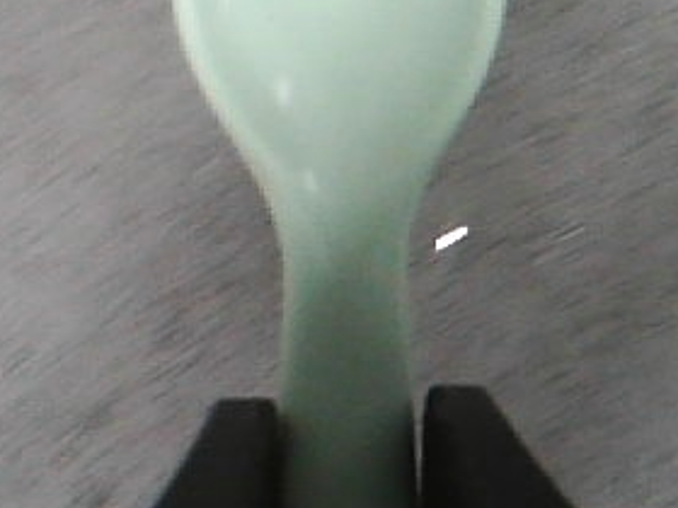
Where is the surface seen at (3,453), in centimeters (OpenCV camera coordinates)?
(-9.1, 5.4, 33.3)

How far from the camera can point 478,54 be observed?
0.530 feet

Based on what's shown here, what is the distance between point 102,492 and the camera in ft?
1.08

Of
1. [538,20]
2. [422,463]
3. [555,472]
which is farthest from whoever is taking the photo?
[538,20]

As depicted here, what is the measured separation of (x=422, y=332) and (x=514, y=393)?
0.03m

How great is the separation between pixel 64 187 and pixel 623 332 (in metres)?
0.17

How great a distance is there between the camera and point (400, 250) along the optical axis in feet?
0.42

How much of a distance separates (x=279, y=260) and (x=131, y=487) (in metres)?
0.07

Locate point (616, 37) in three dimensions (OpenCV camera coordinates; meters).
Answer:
(0.081, -0.064, 0.349)

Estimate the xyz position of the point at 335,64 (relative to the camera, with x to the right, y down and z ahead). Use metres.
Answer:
(0.000, -0.025, 0.155)

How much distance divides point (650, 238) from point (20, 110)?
18.7 cm

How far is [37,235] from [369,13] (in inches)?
8.35

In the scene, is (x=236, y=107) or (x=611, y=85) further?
(x=611, y=85)

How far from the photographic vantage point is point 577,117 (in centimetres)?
34.5

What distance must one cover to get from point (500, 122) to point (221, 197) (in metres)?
0.08

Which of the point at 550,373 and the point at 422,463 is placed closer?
the point at 422,463

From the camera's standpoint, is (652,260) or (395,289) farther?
(652,260)

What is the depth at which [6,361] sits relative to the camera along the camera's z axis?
0.34 metres

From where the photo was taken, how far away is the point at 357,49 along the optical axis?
15.6 cm

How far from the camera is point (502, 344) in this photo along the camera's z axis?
0.33m

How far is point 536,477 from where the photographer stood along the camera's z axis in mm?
101

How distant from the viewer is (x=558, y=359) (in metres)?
0.33

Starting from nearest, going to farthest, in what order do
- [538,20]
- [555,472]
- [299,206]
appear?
[299,206] < [555,472] < [538,20]
